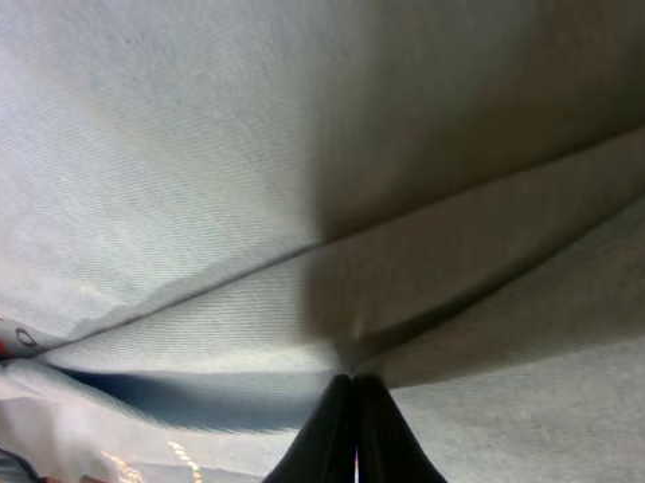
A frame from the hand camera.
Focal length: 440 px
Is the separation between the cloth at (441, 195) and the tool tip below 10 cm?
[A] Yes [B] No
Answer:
A
